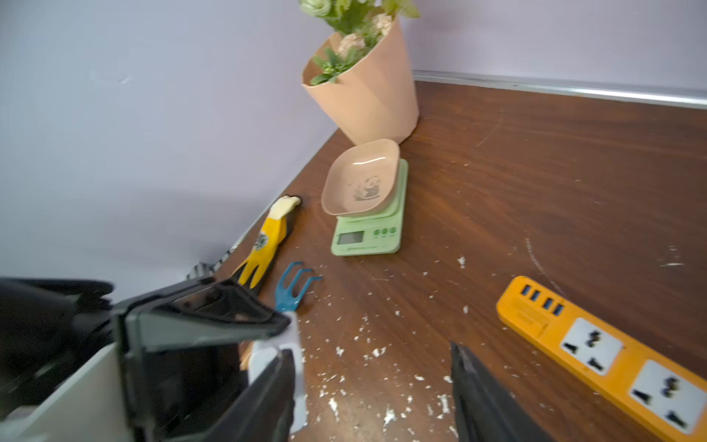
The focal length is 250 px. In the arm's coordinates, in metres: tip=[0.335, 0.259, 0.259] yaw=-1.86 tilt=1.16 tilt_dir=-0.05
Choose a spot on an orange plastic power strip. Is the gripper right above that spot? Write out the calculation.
Orange plastic power strip: at (656, 390)
Spot straight below the gripper: (475, 402)
Gap right in the image ≈ 0.141 m
Gap up in the image ≈ 0.004 m
Image right, in the arm's axes = (cos(yaw), sin(yaw)) = (cos(-1.86), sin(-1.86)) = (-0.285, -0.958)
Image up, in the arm's axes = (-sin(yaw), cos(yaw)) = (0.958, -0.285)
Move = gap right × image right + gap up × image up = 0.141 × (-0.285, -0.958) + 0.004 × (0.958, -0.285) = (-0.036, -0.136) m
Goal = tip + move = (0.335, 0.259) + (-0.036, -0.136) = (0.299, 0.123) m
Distance to move = √((-0.036)² + (-0.136)²) = 0.141 m
Lined up (within 0.02 m)? 0.141 ≥ 0.02, so no
